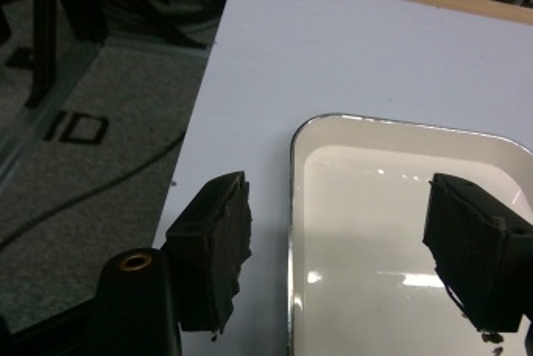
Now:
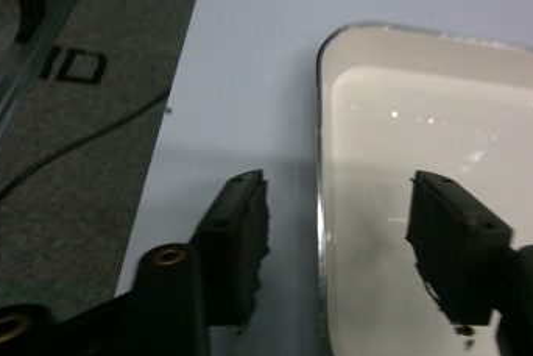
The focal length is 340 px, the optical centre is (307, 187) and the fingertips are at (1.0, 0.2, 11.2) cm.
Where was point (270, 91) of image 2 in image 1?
[255, 167]
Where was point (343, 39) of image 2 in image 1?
[313, 126]
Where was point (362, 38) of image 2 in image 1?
[328, 124]
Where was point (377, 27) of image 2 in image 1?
[340, 117]
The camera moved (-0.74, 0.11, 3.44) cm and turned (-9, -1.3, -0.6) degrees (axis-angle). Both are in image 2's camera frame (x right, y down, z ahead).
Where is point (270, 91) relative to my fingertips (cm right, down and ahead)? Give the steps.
Same point in image 1: (255, 167)
Lens distortion: small
Corrected for the turn = (255, 167) rotated by (9, 1.3, 0.6) degrees = (262, 112)
Disparity in y = 112 − 91 = 21 px
Pixels from centre = 112 − 187 = -75 px
Depth = (focal length × move down − pixels from centre × move ahead) ÷ disparity = (340 × 0.11 − (-75) × 3.44) ÷ 21 = (37.4 − (-258)) ÷ 21 = 295.4 ÷ 21 = 14.1 cm
Right of the camera = (x − centre x) × depth ÷ focal length = (270 − 307) × 14.1 ÷ 340 = -1.5 cm
Down from the camera = (y − centre y) × depth ÷ focal length = (91 − 187) × 14.1 ÷ 340 = -4.0 cm
Offset = (right, down, depth) − fingertips = (-1.5, -4.0, 14.1) − (1.0, 0.2, 11.2) = (-2.5, -4.2, 2.9) cm
Would closing now pinch that exact spot? no
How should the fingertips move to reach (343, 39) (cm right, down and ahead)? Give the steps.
Same point in image 1: (313, 126)
Lens distortion: small
Corrected for the turn = (313, 126) rotated by (9, 1.3, 0.6) degrees = (322, 69)
Disparity in y = 69 − 39 = 30 px
Pixels from centre = 69 − 187 = -118 px
Depth = (focal length × move down − pixels from centre × move ahead) ÷ disparity = (340 × 0.11 − (-118) × 3.44) ÷ 30 = (37.4 − (-405.92)) ÷ 30 = 443.32 ÷ 30 = 14.8 cm
Right of the camera = (x − centre x) × depth ÷ focal length = (343 − 307) × 14.8 ÷ 340 = 1.6 cm
Down from the camera = (y − centre y) × depth ÷ focal length = (39 − 187) × 14.8 ÷ 340 = -6.4 cm
Offset = (right, down, depth) − fingertips = (1.6, -6.4, 14.8) − (1.0, 0.2, 11.2) = (0.6, -6.6, 3.6) cm
Would closing now pinch that exact spot? no
